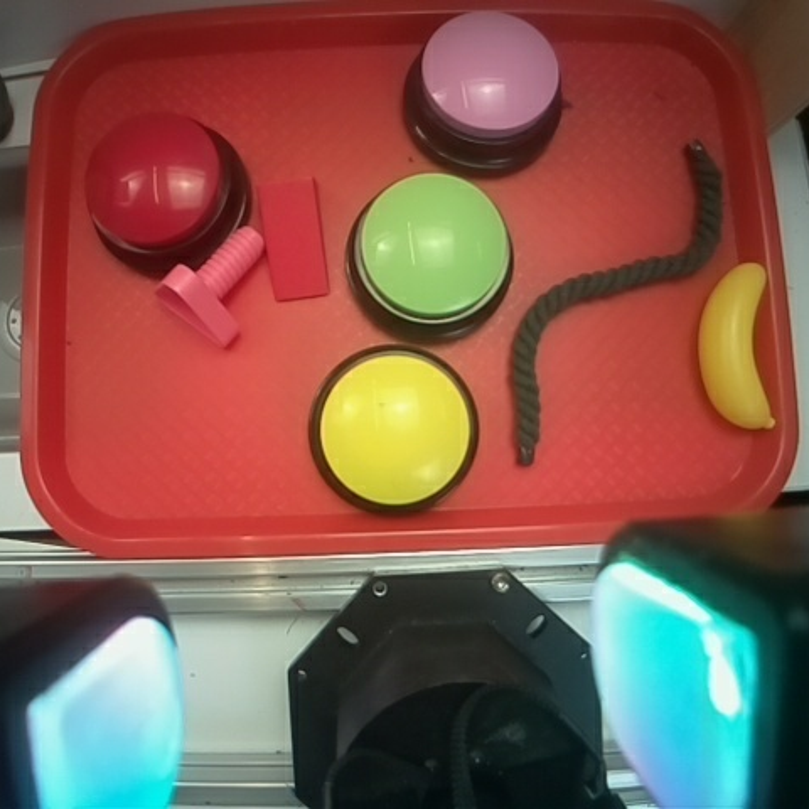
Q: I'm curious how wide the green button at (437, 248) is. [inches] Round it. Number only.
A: 3
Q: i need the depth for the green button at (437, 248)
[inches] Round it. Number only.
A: 11
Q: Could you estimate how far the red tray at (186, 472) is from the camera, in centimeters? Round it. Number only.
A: 29
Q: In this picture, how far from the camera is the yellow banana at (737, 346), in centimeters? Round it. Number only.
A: 28
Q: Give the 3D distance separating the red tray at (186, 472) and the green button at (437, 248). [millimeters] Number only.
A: 175
